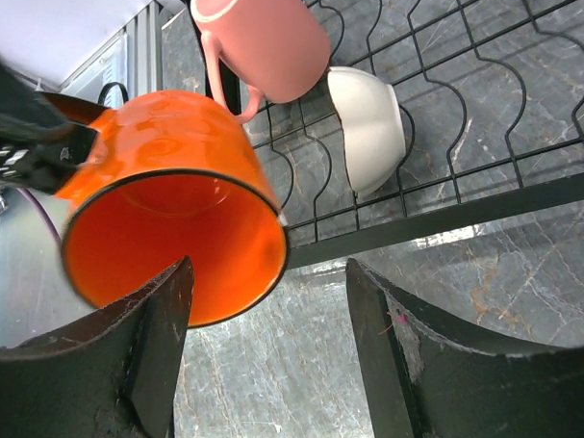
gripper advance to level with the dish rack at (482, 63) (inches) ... 7
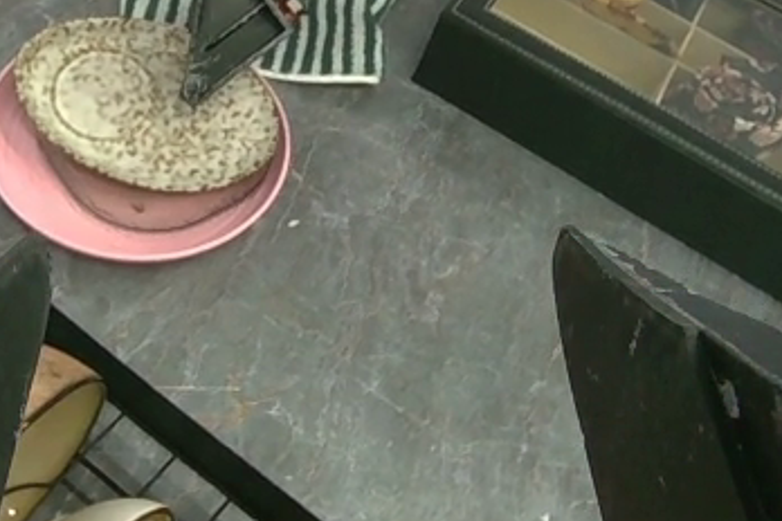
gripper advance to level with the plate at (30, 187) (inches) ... 10
